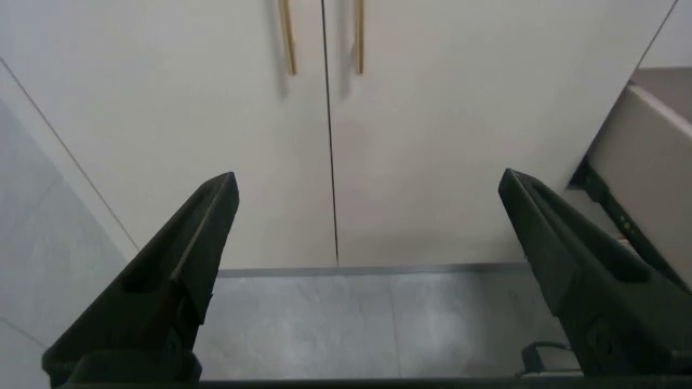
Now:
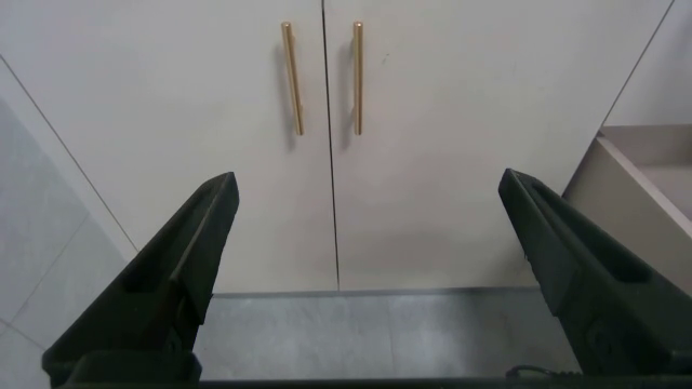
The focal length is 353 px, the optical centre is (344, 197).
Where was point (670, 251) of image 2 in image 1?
out of view
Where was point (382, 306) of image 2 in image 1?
[384, 285]
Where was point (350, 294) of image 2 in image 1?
[350, 272]
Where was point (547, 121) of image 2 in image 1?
[574, 62]
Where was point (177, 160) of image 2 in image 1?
[155, 110]
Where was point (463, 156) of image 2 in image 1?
[476, 106]
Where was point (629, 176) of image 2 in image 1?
[667, 125]
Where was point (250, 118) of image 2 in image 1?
[235, 56]
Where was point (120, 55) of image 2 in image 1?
out of view
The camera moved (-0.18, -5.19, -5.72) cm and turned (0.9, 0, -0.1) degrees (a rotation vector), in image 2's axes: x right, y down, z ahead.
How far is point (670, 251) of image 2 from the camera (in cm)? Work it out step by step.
Match in image 1: out of view, so can't triangulate
Depth by eye ≈ 42.8 cm
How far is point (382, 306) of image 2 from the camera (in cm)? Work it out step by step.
Match in image 1: (384, 285)
Lens distortion: small
Without the rotation = (384, 285) rotated by (-0.9, 0, 0.1) degrees = (384, 291)
Shift in y = 291 − 306 = -15 px
Pixels from centre = 291 − 197 = 94 px
Depth = (focal length × move down − pixels from centre × move ahead) ÷ shift = (353 × (-5.19) − 94 × (-5.72)) ÷ (-15) = (-1832.07 − (-537.68)) ÷ (-15) = -1294.39 ÷ (-15) = 86.3 cm
